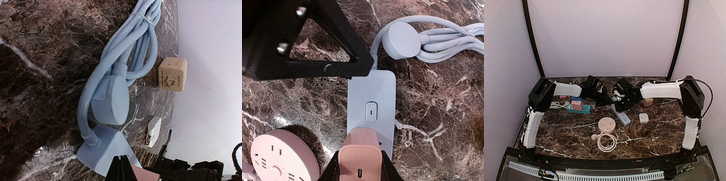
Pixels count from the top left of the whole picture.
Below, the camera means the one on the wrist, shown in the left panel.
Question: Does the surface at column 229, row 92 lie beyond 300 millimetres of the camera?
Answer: yes

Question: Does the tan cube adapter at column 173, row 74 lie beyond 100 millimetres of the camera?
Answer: yes

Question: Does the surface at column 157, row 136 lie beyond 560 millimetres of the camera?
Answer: no

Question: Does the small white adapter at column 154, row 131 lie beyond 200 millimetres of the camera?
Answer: yes

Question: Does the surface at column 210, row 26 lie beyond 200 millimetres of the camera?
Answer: yes

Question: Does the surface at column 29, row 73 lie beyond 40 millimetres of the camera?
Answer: yes

